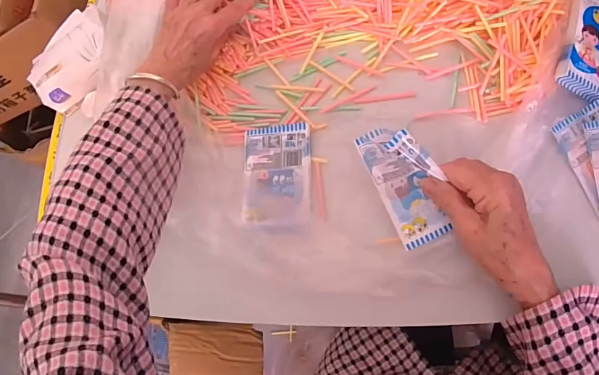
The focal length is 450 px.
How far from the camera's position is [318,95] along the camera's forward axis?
1.461ft

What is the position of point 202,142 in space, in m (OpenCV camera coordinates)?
(-0.103, -0.048, 0.464)

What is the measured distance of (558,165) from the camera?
34.5 cm

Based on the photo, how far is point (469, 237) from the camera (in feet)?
1.010

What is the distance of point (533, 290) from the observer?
283 millimetres

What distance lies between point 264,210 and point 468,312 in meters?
0.211

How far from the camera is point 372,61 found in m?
0.434

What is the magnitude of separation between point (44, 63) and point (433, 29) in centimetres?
47.0

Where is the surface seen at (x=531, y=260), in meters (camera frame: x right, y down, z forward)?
(0.166, 0.052, 0.285)

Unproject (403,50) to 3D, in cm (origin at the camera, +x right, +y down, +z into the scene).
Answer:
(10.3, -13.7, 42.1)

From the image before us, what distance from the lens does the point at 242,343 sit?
543 mm

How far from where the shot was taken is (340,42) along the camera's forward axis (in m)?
0.450

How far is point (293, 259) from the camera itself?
37.8 centimetres

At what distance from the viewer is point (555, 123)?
1.137 feet
